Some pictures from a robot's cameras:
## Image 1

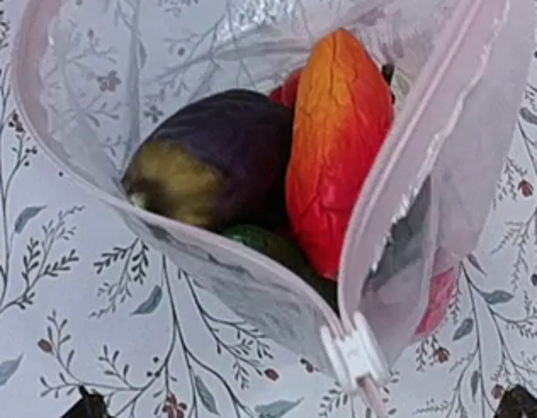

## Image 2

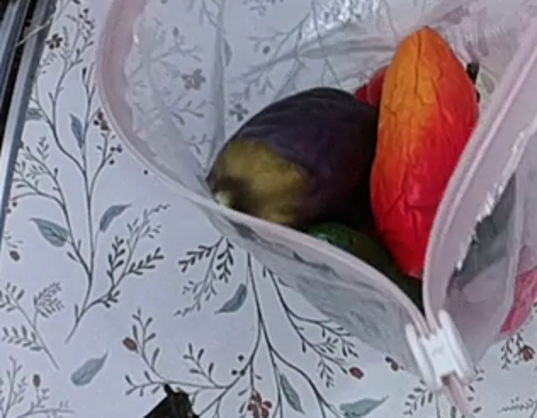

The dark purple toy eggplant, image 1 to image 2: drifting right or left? right
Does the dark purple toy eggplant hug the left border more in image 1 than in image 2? yes
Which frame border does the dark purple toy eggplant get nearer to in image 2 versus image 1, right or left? right
